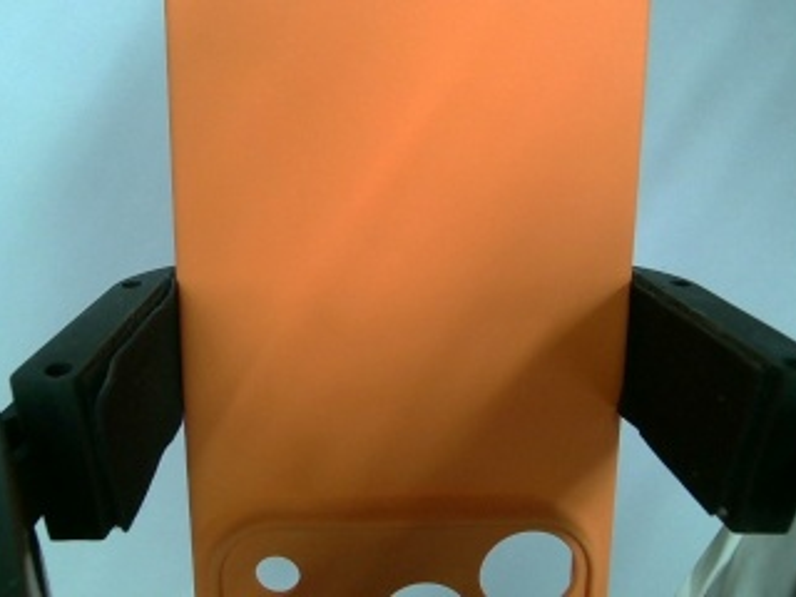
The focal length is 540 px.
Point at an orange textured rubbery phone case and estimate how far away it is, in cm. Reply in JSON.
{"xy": [406, 130], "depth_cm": 7.7}
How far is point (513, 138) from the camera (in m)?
0.078
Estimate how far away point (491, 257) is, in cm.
8.0
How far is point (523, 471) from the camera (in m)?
0.085
